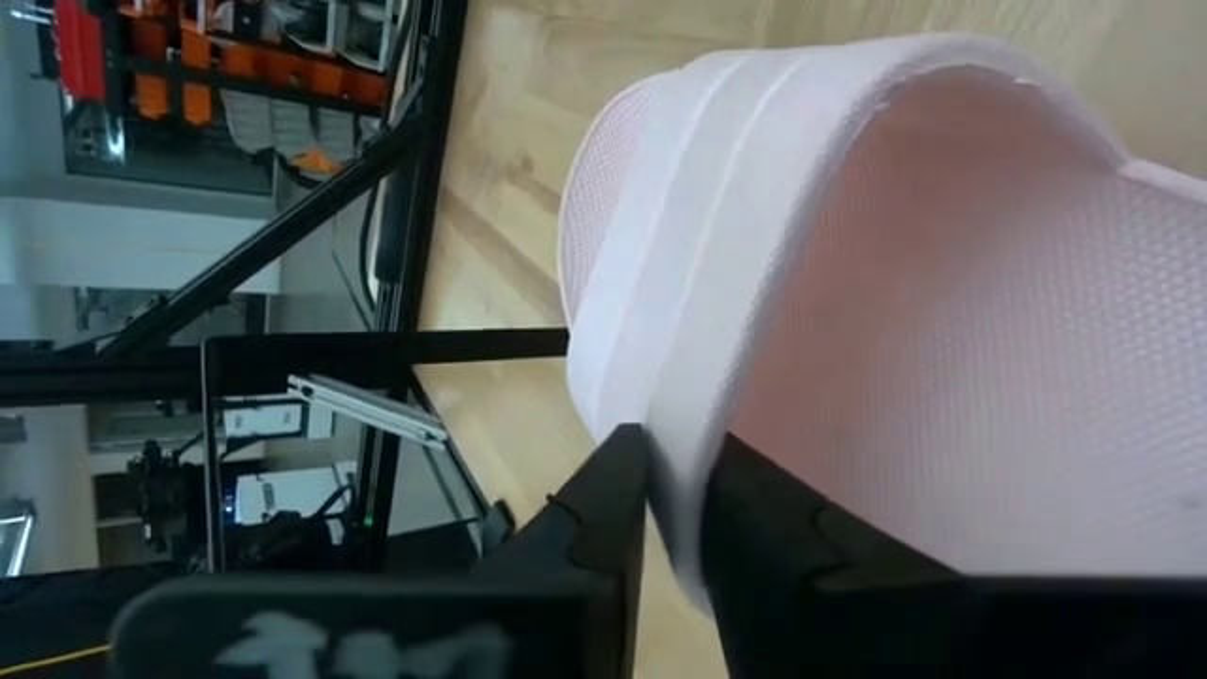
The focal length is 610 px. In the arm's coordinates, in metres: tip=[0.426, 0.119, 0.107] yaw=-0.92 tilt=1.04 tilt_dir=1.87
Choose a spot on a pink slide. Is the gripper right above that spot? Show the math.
Pink slide: at (887, 257)
Where the gripper would land: (856, 417)
Offset right in the image ≈ 0.004 m
Offset up in the image ≈ 0.036 m
Image right, in the arm's axes = (cos(yaw), sin(yaw)) = (cos(-0.92), sin(-0.92)) = (0.606, -0.796)
Image up, in the arm's axes = (-sin(yaw), cos(yaw)) = (0.796, 0.606)
Move = offset right * image right + offset up * image up = 0.004 * (0.606, -0.796) + 0.036 * (0.796, 0.606) = (0.031, 0.019) m
Target = tip + move = (0.426, 0.119) + (0.031, 0.019) = (0.457, 0.138) m
Distance to move = sqrt(0.031^2 + 0.019^2) = 0.036 m
Lined up (within 0.02 m)? 0.036 >= 0.02, so no
